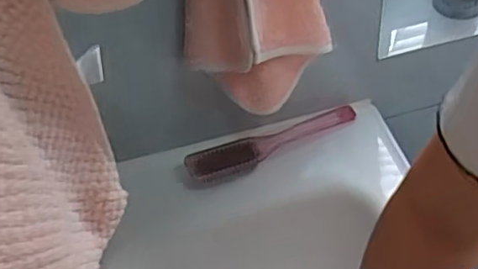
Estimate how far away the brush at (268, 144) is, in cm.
74.1
